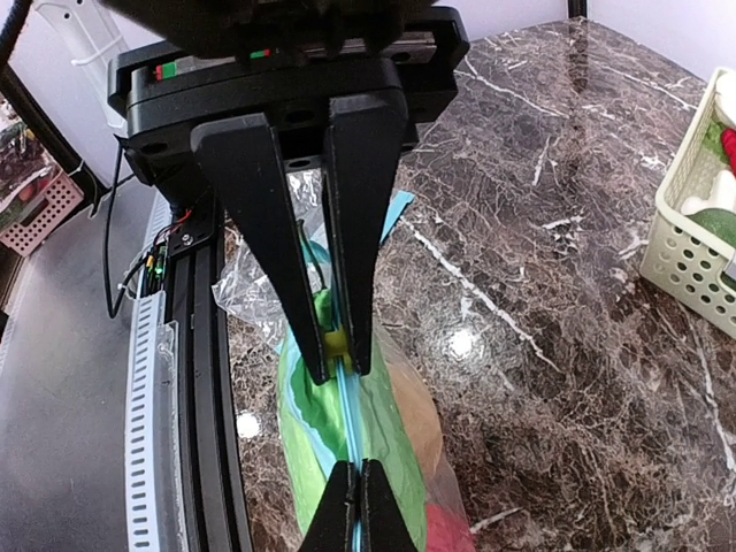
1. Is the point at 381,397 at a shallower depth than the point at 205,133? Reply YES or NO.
NO
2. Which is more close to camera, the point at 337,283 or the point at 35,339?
point at 337,283
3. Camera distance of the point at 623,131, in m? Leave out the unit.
0.352
